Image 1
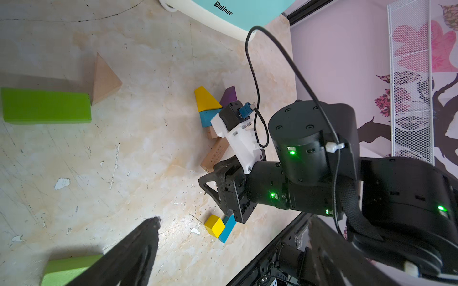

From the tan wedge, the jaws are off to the right as seen in the photo.
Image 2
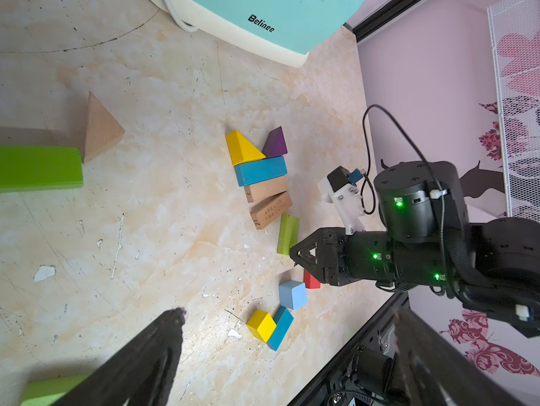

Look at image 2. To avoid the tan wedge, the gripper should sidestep right.
